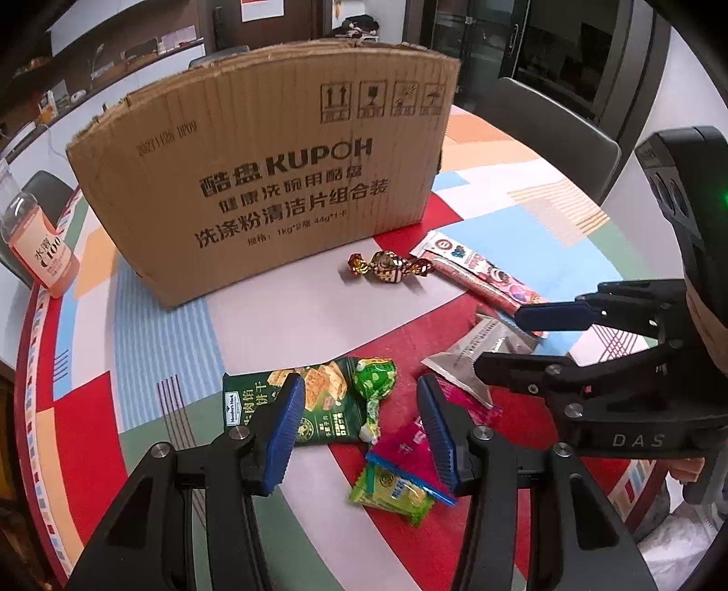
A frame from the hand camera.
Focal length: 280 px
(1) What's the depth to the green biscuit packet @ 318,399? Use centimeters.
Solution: Approximately 15.0 centimeters.
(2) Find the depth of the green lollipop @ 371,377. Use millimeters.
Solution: The green lollipop @ 371,377 sits about 146 millimeters away.
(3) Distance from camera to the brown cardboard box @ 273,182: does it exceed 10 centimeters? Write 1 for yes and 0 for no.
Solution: 1
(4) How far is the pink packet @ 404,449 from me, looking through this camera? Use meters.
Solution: Depth: 0.124 meters.
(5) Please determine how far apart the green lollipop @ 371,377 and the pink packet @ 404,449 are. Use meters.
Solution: My estimate is 0.042 meters.
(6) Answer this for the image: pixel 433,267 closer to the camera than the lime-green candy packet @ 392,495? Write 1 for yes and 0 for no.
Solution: 0
